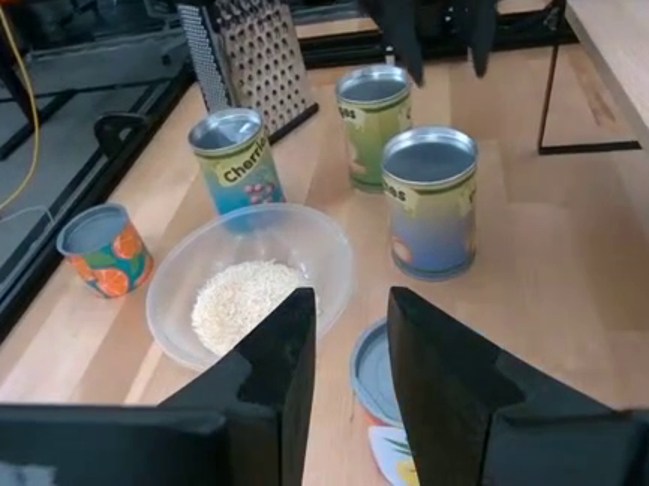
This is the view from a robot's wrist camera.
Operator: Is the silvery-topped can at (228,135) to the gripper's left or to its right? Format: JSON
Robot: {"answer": "left"}
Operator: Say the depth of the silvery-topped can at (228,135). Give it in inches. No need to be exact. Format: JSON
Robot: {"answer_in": 17}
